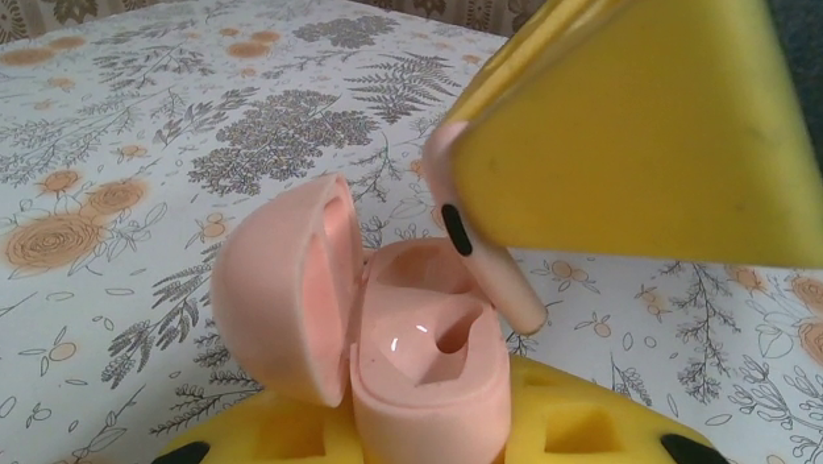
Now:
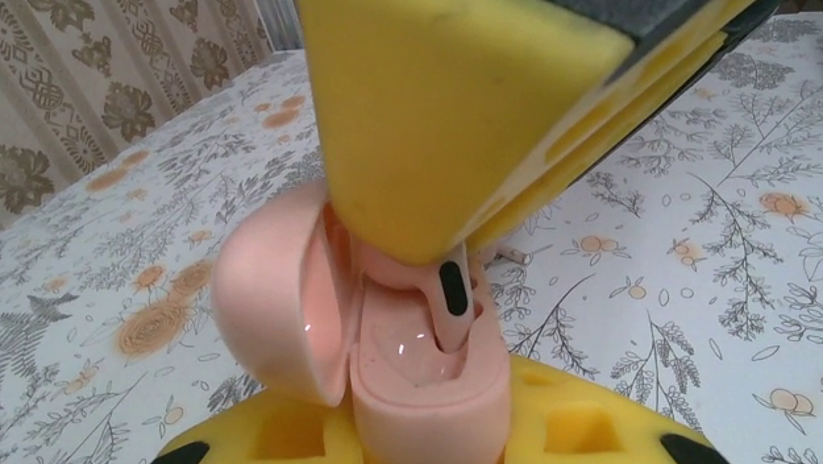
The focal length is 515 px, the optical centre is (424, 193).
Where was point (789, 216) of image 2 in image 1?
[749, 289]
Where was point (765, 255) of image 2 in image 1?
[725, 321]
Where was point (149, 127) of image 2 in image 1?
[89, 14]
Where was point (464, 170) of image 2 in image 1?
moved
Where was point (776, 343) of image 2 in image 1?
[729, 412]
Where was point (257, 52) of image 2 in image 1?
out of view
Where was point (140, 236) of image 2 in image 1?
[57, 132]
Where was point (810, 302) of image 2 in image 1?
[762, 378]
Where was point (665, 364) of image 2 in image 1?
hidden
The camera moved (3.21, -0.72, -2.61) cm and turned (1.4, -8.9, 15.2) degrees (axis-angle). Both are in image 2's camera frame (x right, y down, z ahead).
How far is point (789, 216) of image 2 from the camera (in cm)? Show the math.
Same point in image 1: (749, 289)
Lens distortion: small
With the camera's turn undone = (749, 289) rotated by (-1.4, 8.9, -15.2) degrees = (893, 203)
Parallax in x = 893 - 789 = 104 px
Pixels from centre = 893 - 424 = 469 px
Depth = (focal length * move right - pixels from centre * move ahead) / parallax = (515 * 3.21 - 469 * (-2.61)) / 104 = (1653.15 - (-1224.09)) / 104 = 2877.24 / 104 = 27.7 cm
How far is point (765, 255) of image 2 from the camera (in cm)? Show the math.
Same point in image 1: (725, 321)
Lens distortion: small
With the camera's turn undone = (725, 321) rotated by (-1.4, 8.9, -15.2) degrees = (874, 245)
Parallax in x = 874 - 765 = 109 px
Pixels from centre = 874 - 424 = 450 px
Depth = (focal length * move right - pixels from centre * move ahead) / parallax = (515 * 3.21 - 450 * (-2.61)) / 109 = (1653.15 - (-1174.5)) / 109 = 2827.65 / 109 = 25.9 cm
